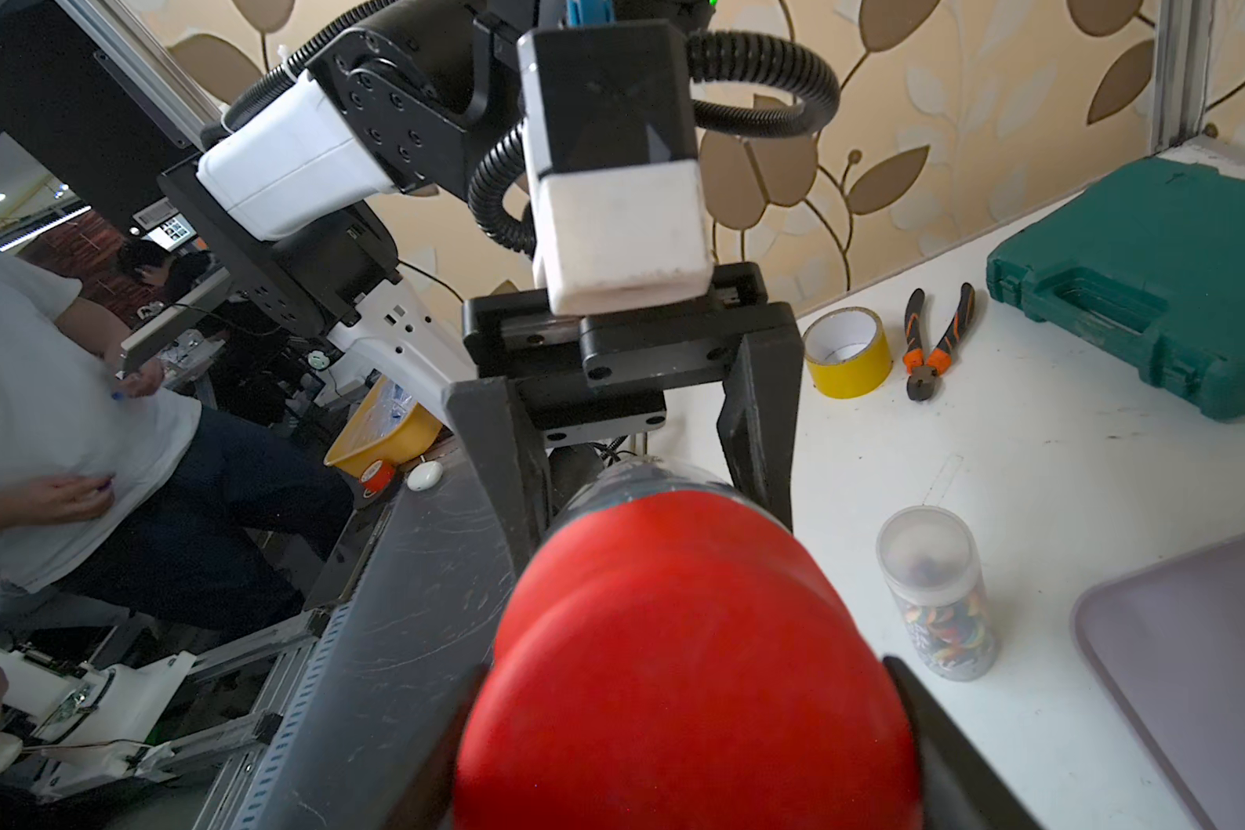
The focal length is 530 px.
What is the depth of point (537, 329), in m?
0.167
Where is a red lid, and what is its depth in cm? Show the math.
Pixel: (690, 733)
Opposite edges: (485, 684), (891, 684)
Size in pixels = 891 - 485 = 406 px
True size ~ 5.7 cm
Distance from the camera = focal length * true size / size in pixels = 530 * 5.7 / 406 = 7.4 cm
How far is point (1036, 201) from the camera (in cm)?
69.8
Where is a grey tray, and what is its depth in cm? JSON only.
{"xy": [1244, 649], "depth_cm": 30.4}
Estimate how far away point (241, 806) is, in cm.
61.7
